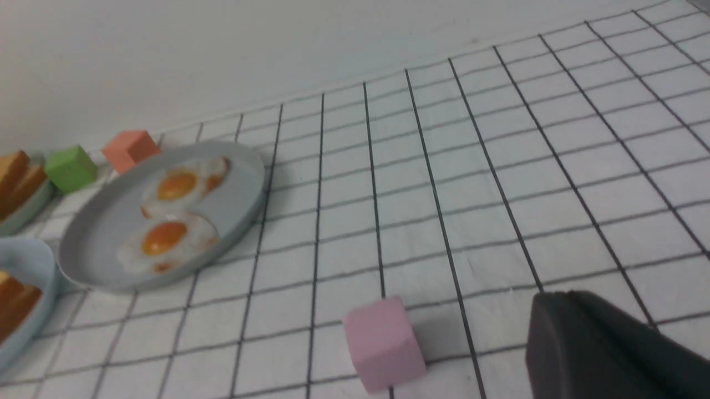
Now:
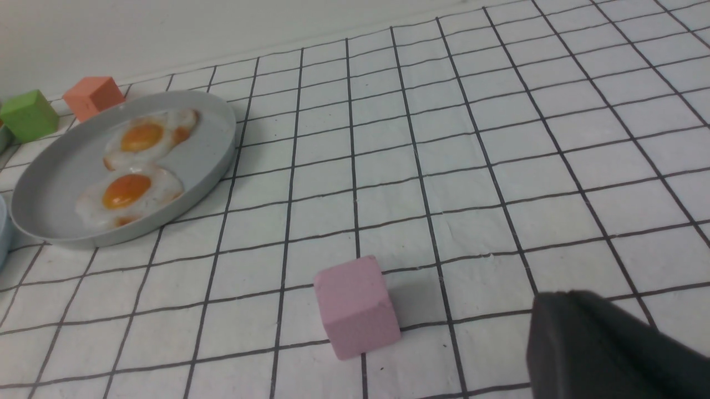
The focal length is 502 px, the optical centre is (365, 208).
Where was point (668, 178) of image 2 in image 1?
[679, 210]
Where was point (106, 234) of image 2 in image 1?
[147, 280]
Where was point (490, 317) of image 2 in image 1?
[511, 350]
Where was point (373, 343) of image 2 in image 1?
[400, 377]
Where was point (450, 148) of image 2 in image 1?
[466, 186]
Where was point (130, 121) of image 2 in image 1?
[164, 170]
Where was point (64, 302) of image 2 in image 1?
[108, 344]
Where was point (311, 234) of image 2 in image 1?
[338, 272]
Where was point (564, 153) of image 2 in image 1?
[578, 188]
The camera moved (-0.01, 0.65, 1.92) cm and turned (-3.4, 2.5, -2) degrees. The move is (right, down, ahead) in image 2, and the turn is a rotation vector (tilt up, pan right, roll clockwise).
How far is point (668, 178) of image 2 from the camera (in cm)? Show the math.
Same point in image 1: (679, 210)
Lens distortion: small
Without the rotation = (679, 210) rotated by (3.4, -2.5, 2) degrees = (650, 191)
Shift in x = 650 - 668 = -18 px
Pixels from centre = 650 - 365 = 285 px
Depth = (focal length * move right - pixels from centre * move ahead) / shift = (502 * (-0.01) - 285 * 1.92) / (-18) = (-5.02 - 547.2) / (-18) = -552.22 / (-18) = 30.7 cm
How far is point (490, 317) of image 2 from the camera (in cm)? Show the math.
Same point in image 1: (511, 350)
Lens distortion: small
Without the rotation = (511, 350) rotated by (3.4, -2.5, 2) degrees = (481, 321)
Shift in x = 481 - 490 = -9 px, too small to triangulate
Depth ~ 26.5 cm
